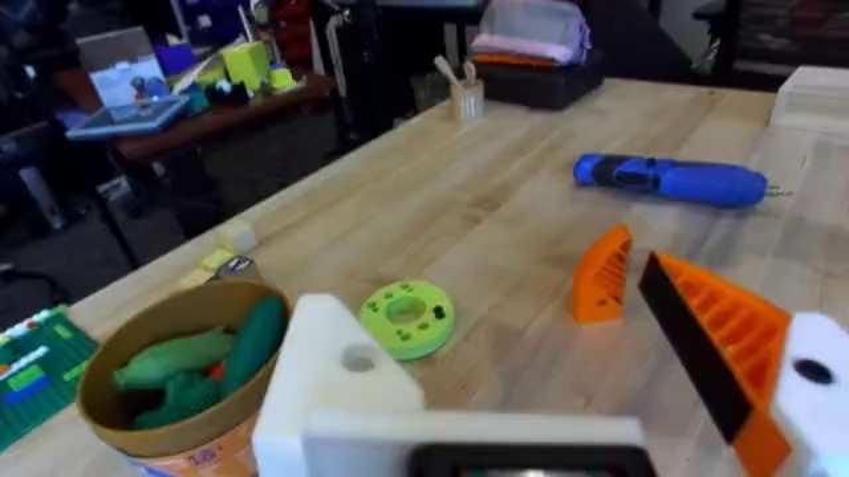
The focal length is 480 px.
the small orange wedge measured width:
1.7 inches.
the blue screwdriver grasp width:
1.8 inches.
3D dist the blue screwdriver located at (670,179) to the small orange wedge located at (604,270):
8.8 inches.
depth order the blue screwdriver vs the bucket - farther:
The blue screwdriver.
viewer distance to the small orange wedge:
16.2 inches.
